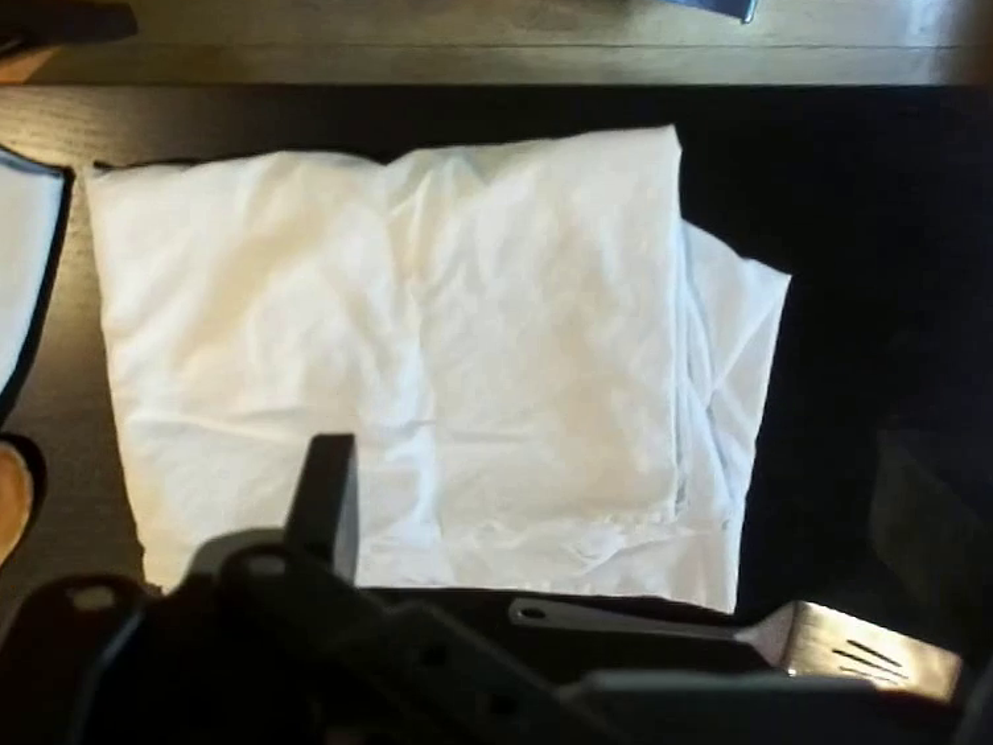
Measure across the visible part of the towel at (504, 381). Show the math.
Physical size ≈ 38.7 cm
Opposite edges: (112, 407), (771, 364)
Size in pixels = √((771 − 112)² + (407 − 364)²) = 660 px
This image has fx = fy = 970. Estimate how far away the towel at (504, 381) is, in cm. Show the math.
Depth = focal length × physical size / size in pixels = 970 × 38.7 / 660 = 56.9 cm
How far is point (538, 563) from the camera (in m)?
0.59
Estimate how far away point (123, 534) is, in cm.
58.4
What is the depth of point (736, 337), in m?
0.57
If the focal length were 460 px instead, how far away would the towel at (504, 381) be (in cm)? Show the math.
Depth = focal length × physical size / size in pixels = 460 × 38.7 / 660 = 27.0 cm
